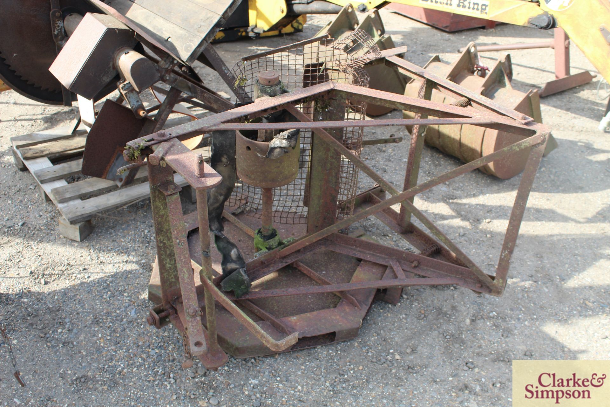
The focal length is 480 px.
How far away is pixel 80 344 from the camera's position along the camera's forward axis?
3053 mm

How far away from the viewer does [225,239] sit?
3195mm

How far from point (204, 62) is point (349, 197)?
1.93 m

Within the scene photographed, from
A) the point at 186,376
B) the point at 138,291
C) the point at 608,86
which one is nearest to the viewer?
the point at 186,376

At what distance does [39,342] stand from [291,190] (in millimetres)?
2201

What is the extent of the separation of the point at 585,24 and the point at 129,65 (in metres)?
3.92

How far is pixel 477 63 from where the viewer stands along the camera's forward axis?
15.6 ft

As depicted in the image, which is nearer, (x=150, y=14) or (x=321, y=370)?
(x=321, y=370)

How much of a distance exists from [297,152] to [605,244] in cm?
288

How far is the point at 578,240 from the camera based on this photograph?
416cm

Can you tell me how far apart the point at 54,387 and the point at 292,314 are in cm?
146

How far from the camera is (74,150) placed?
462cm

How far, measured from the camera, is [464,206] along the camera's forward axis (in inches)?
178

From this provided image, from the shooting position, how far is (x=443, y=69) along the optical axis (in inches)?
191

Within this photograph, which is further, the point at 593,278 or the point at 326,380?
the point at 593,278

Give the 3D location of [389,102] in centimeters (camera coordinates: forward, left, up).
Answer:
(275, -48, 57)

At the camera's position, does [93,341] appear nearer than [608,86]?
Yes

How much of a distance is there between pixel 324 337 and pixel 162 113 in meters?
2.18

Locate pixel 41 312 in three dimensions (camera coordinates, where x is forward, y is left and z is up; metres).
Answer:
(3.27, 1.78, -0.73)

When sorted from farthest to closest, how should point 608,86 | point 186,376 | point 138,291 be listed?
point 608,86, point 138,291, point 186,376

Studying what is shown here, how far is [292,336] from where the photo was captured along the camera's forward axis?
236 cm

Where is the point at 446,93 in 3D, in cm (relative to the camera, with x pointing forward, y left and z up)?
(332, -97, 75)

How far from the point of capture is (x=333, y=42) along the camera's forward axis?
12.1 feet
